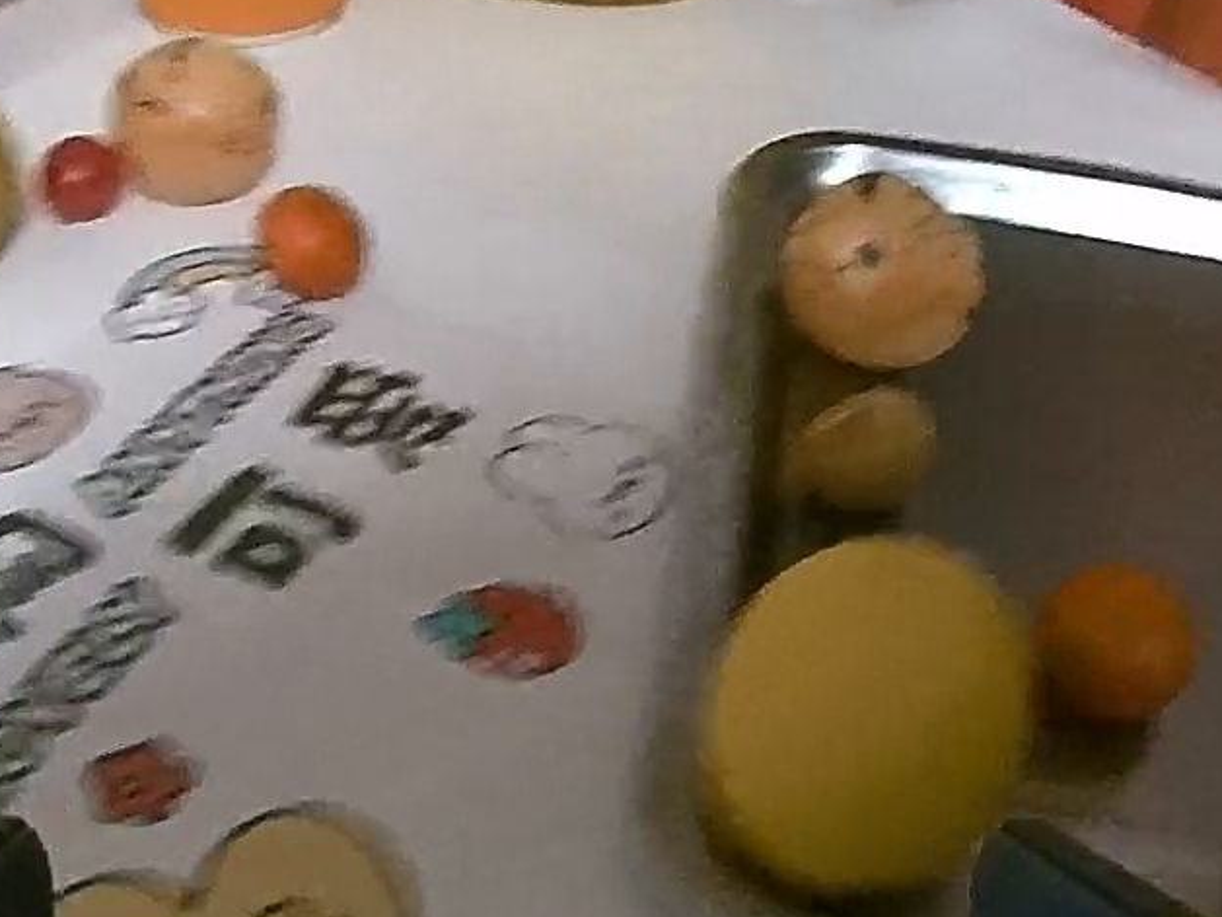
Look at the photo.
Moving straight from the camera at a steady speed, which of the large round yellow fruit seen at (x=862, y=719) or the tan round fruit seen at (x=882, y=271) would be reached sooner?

The large round yellow fruit

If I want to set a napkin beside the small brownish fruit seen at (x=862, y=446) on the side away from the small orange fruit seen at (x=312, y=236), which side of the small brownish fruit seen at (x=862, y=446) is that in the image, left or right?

Right

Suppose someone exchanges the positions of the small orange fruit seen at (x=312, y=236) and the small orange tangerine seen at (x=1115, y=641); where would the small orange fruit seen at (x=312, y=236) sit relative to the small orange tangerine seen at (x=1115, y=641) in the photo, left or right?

Right

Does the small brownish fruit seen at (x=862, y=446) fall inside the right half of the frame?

Yes

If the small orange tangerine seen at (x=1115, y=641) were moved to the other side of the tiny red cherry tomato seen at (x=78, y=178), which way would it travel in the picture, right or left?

Left

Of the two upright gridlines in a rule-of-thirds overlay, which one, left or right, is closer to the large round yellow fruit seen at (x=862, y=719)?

Right

